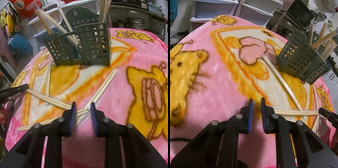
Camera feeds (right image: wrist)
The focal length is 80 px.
[request] Which is the far one, the pink cartoon blanket at column 204, row 84 or the point at column 271, row 123? Answer in JSON.
[reply] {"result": "pink cartoon blanket at column 204, row 84"}
[request] Find the depth of the dark green slotted utensil caddy at column 298, row 56. In m, please. Answer in JSON.
[reply] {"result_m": 0.170}
[request] If you measured from the camera, would the point at column 209, row 79 or the point at column 284, row 125 be closer? Answer in JSON.
[reply] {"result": "point at column 284, row 125"}
[request] between the point at column 297, row 113 and the point at column 229, row 49 which is further from camera
Answer in JSON.
[reply] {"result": "point at column 229, row 49"}
[request] Could you estimate how far the point at column 281, row 24 is from the camera? In m, please. Answer in JSON.
[reply] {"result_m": 0.992}
[request] In the actual world, the dark green slotted utensil caddy at column 298, row 56 is how far from the pink cartoon blanket at column 204, row 84? In m, please. Answer in JSON.
[reply] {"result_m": 0.212}
